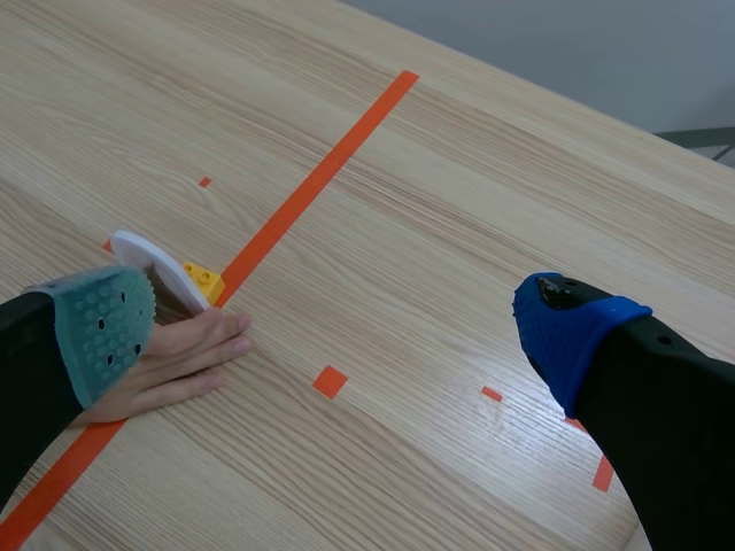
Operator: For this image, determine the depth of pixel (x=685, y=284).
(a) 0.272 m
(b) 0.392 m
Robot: (b)
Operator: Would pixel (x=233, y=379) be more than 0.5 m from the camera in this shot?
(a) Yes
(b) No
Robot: (b)
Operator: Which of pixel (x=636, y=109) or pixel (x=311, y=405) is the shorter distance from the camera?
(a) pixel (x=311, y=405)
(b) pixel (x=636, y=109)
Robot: (a)
